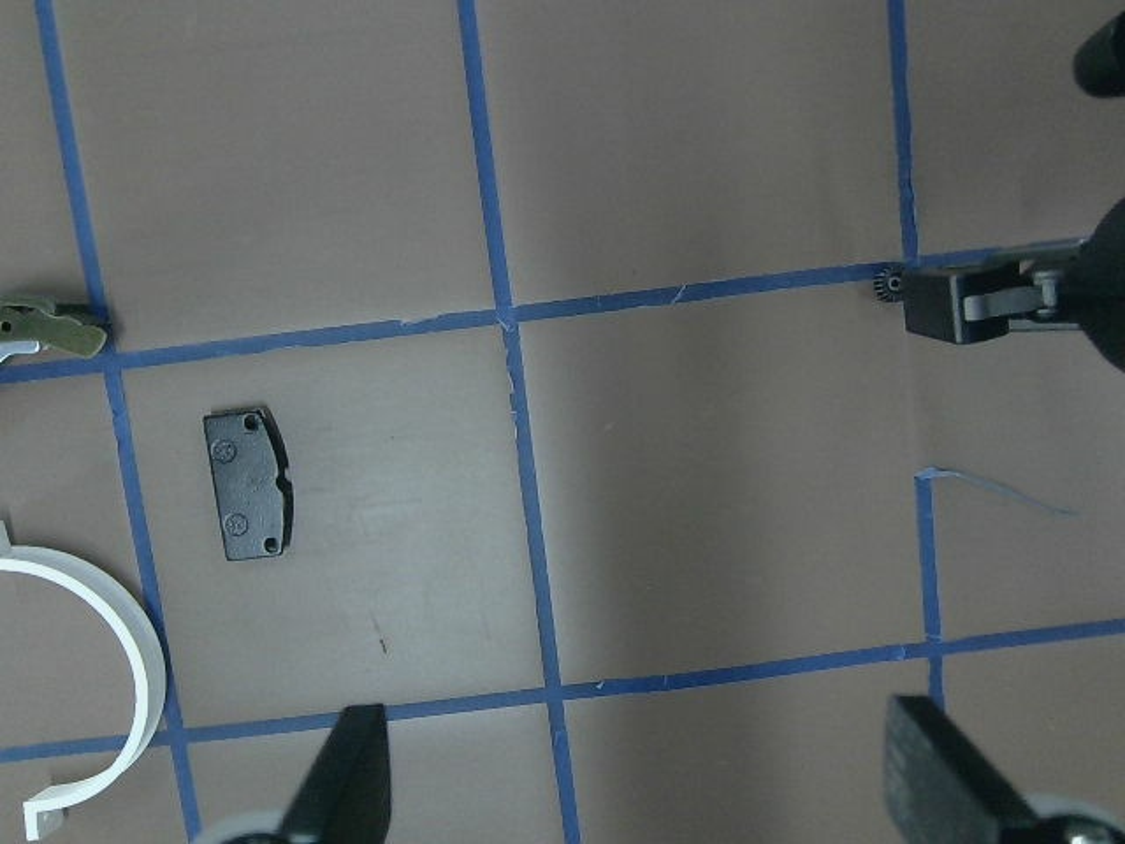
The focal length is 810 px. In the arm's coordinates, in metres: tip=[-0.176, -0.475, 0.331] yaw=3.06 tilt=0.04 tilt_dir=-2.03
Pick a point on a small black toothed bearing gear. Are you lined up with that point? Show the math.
Small black toothed bearing gear: at (888, 282)
Going straight down, the gripper lands at: (584, 476)
Error right in the image ≈ 0.180 m
Error up in the image ≈ 0.112 m
Image right, in the arm's axes = (cos(yaw), sin(yaw)) = (cos(3.06), sin(3.06)) = (-0.997, 0.082)
Image up, in the arm's axes = (-sin(yaw), cos(yaw)) = (-0.082, -0.997)
Move = error right × image right + error up × image up = 0.180 × (-0.997, 0.082) + 0.112 × (-0.082, -0.997) = (-0.189, -0.097) m
Goal = tip + move = (-0.176, -0.475) + (-0.189, -0.097) = (-0.365, -0.572) m
Length of the move = √((-0.189)² + (-0.097)²) = 0.212 m
Lined up (within 0.02 m)? 0.212 ≥ 0.02, so no
